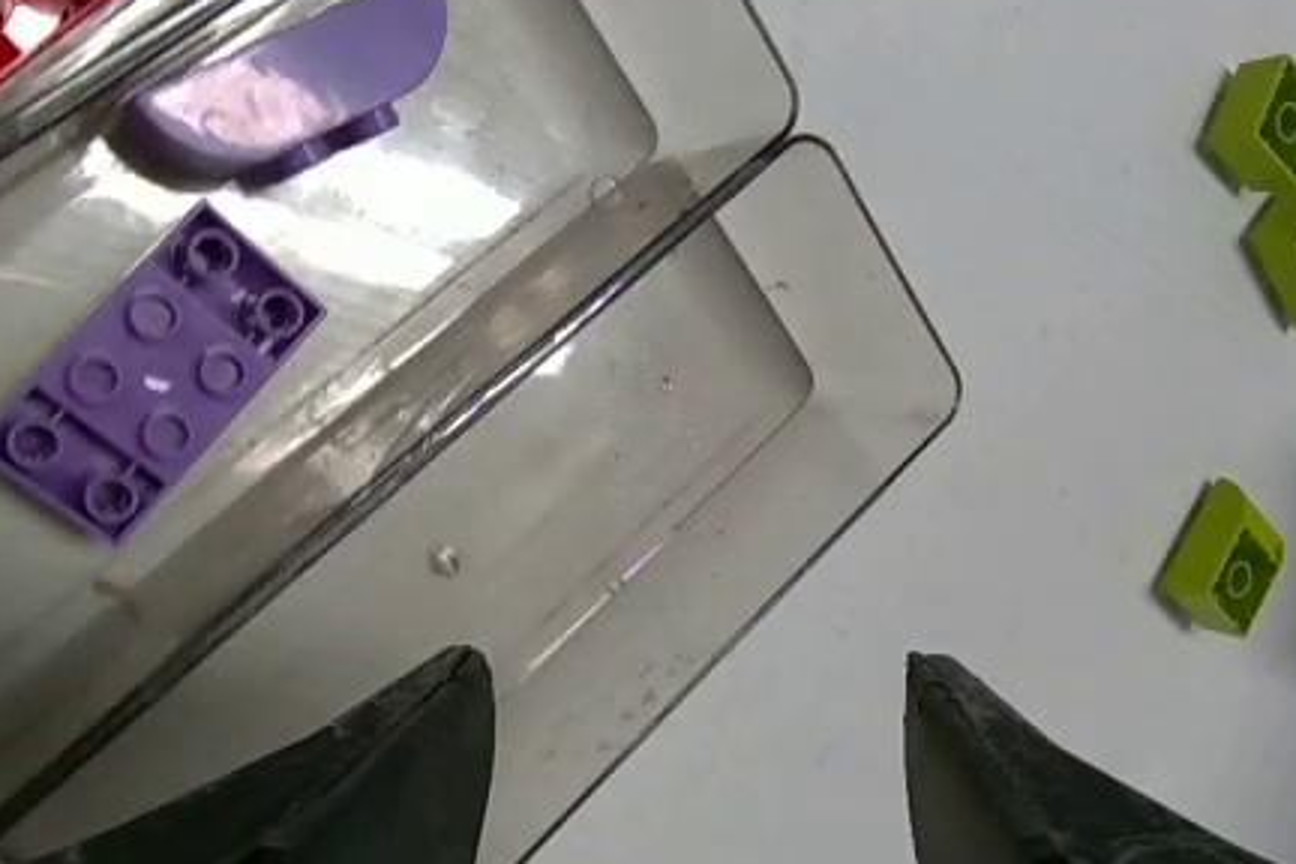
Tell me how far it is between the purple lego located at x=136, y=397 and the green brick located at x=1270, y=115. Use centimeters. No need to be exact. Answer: That's roughly 36 centimeters.
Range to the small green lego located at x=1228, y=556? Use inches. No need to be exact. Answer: About 17 inches from the camera.
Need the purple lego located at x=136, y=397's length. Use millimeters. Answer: Roughly 63 millimeters.
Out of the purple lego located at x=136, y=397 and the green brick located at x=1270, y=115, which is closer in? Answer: It looks like the purple lego is nearer.
